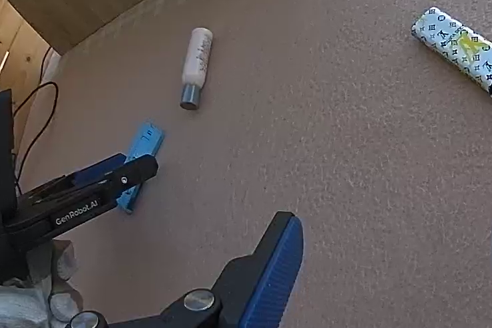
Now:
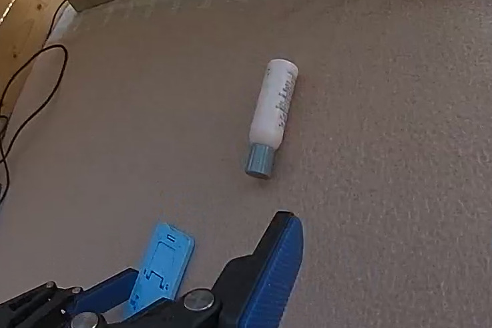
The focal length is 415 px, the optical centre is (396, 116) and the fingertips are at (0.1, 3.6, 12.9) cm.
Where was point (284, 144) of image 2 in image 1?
[206, 84]
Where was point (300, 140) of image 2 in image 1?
[216, 77]
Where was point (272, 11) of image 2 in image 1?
[199, 2]
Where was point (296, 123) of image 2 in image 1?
[214, 70]
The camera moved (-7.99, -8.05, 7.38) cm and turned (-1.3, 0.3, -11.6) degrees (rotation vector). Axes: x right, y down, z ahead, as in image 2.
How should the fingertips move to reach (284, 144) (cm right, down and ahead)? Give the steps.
In image 1: (206, 84)
Lens distortion: too large to triangulate
Depth ≈ 23.5 cm
Right of the camera ≈ -6.6 cm
Down from the camera ≈ 1.7 cm
From the fingertips = (right, down, depth) − fingertips = (-6.6, 1.7, 23.5) − (0.1, 3.6, 12.9) = (-6.7, -1.9, 10.6) cm
Between the fingers? no
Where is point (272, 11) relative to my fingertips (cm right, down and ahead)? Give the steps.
In image 1: (199, 2)
Lens distortion: too large to triangulate
Depth ≈ 29.4 cm
Right of the camera ≈ -9.4 cm
Down from the camera ≈ -7.9 cm
From the fingertips = (right, down, depth) − fingertips = (-9.4, -7.9, 29.4) − (0.1, 3.6, 12.9) = (-9.5, -11.5, 16.5) cm
Between the fingers? no
